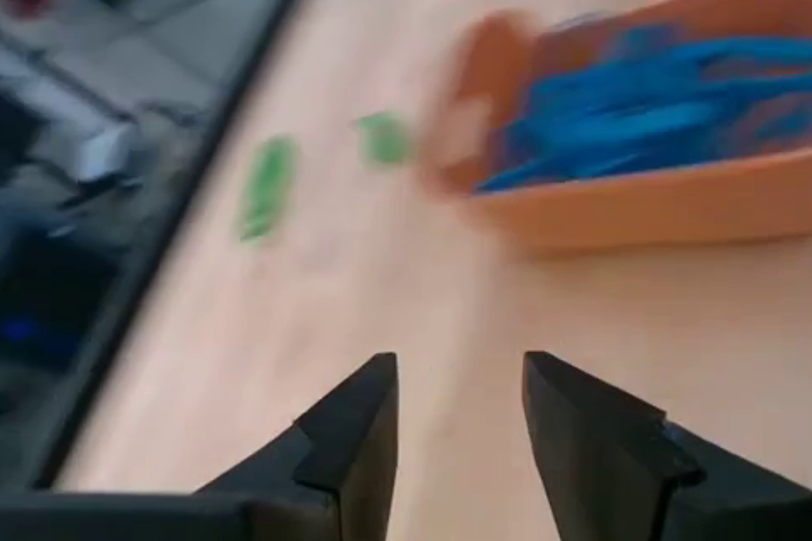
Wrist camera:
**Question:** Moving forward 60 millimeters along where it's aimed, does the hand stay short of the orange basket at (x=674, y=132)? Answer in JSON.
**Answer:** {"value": true}

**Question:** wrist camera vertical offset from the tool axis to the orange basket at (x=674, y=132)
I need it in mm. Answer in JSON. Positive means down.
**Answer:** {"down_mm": -42}

